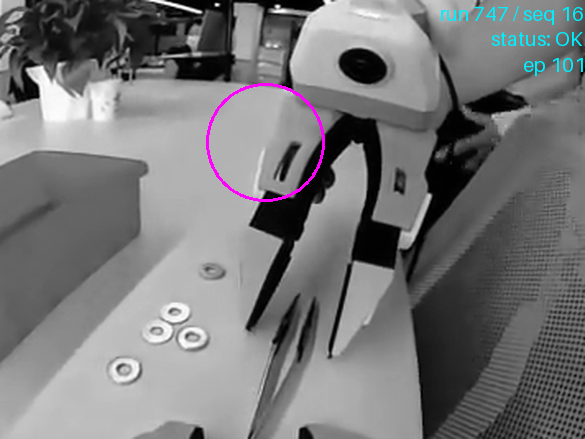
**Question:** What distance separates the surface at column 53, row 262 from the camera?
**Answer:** 0.143 m.

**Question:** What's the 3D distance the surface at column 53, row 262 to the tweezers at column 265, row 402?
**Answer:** 0.124 m.

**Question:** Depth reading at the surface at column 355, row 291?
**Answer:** 0.158 m.

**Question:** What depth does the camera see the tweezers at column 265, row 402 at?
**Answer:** 0.131 m.

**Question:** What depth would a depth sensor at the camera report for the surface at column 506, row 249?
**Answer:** 0.253 m.

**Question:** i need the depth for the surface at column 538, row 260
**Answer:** 0.213 m.

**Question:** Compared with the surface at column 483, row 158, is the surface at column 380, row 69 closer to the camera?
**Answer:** Yes.

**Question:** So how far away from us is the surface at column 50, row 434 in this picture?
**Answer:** 0.089 m.

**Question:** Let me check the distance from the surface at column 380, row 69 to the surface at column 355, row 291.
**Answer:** 0.102 m.

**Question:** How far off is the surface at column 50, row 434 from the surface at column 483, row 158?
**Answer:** 0.397 m.

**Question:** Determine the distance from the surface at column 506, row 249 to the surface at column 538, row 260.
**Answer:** 0.041 m.

